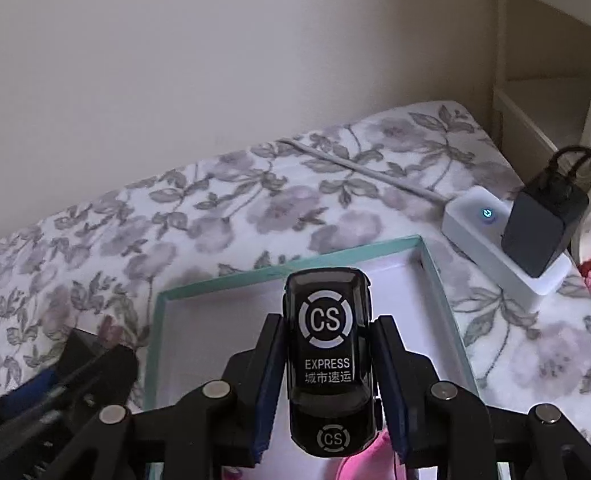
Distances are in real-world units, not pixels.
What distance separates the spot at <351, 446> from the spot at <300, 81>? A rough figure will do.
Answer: 41 cm
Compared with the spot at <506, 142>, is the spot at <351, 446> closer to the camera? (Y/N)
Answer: Y
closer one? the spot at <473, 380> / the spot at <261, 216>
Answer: the spot at <473, 380>
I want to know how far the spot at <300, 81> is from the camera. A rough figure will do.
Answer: 41 cm
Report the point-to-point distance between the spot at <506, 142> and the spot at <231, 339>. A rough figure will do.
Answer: 45 cm
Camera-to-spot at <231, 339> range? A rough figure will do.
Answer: 27 cm
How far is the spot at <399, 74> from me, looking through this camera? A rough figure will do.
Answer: 41 cm
